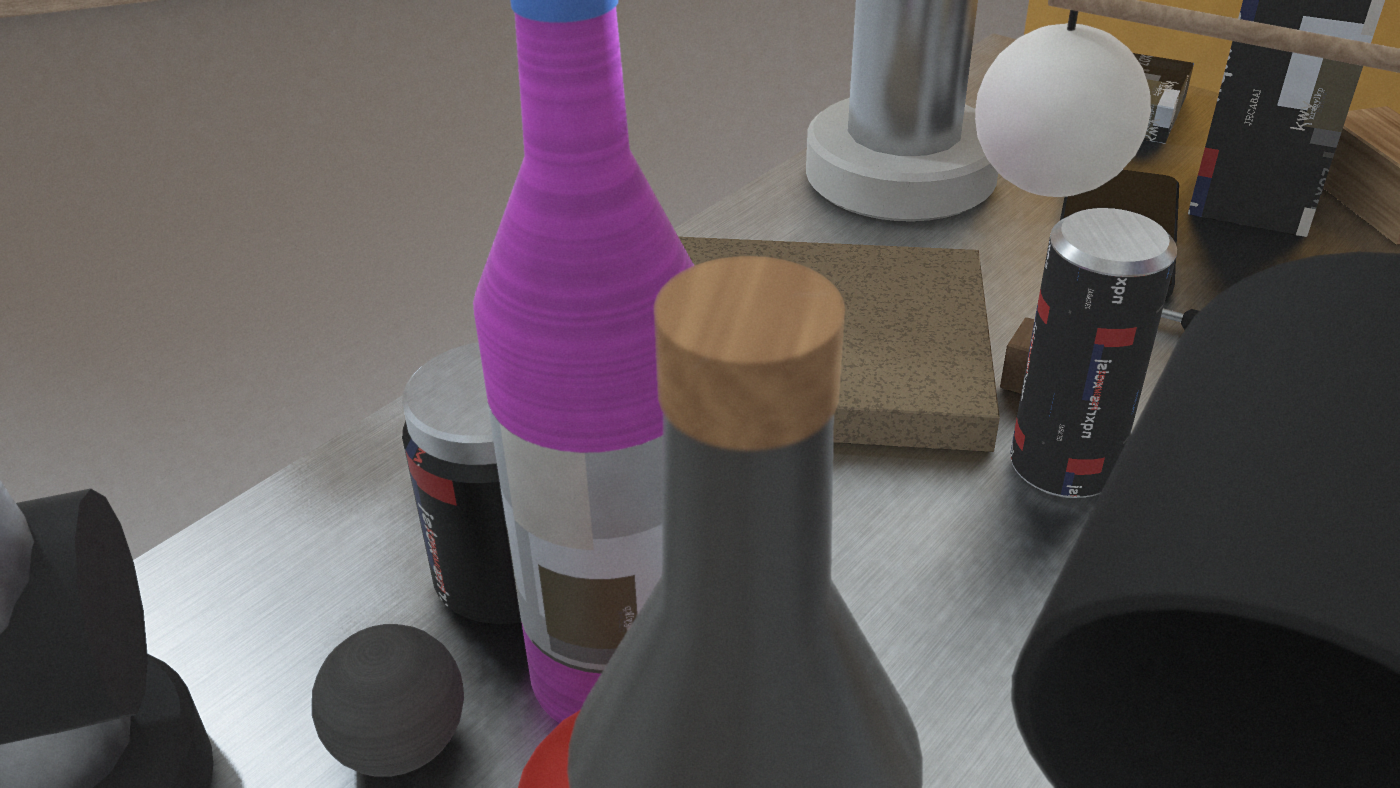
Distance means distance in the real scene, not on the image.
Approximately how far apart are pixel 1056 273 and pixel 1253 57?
306mm

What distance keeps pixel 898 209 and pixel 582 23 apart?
1.605 feet

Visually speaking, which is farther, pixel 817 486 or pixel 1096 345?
pixel 1096 345

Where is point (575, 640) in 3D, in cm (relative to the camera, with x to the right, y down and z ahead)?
(-4.6, 9.1, 45.9)

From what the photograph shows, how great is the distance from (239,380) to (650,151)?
870 mm

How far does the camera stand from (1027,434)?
1.934 ft

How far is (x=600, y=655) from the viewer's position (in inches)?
18.15

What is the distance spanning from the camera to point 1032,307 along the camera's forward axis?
2.387 feet

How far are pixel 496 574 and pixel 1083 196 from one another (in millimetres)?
496

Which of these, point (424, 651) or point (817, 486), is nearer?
point (817, 486)

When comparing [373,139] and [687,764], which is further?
[373,139]

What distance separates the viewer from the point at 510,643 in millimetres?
532

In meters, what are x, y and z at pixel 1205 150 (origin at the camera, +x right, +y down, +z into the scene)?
(0.319, -0.154, 0.781)

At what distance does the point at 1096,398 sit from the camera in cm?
55.5

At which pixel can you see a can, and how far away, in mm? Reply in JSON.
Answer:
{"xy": [1090, 348], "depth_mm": 540}

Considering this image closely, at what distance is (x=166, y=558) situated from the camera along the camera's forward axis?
0.575 metres

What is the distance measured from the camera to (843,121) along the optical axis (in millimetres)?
847

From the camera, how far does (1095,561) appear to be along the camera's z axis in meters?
0.194
